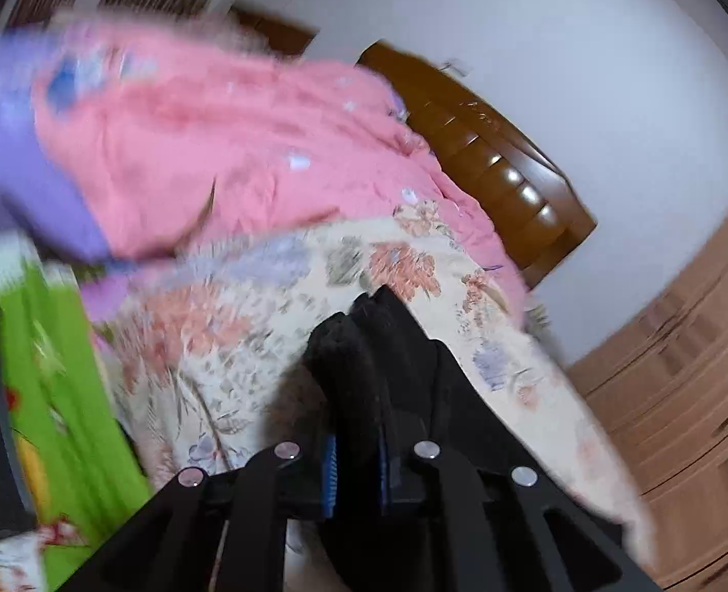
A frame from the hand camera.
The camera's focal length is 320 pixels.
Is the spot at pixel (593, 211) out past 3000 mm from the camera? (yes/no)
no

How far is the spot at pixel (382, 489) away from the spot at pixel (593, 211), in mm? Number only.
1979

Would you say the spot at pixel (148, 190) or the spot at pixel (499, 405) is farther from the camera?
spot at pixel (499, 405)

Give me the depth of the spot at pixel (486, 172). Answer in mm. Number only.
1544

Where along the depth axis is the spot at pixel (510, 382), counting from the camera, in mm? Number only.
375

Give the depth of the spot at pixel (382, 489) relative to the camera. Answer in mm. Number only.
64

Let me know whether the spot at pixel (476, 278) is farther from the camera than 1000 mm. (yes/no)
no

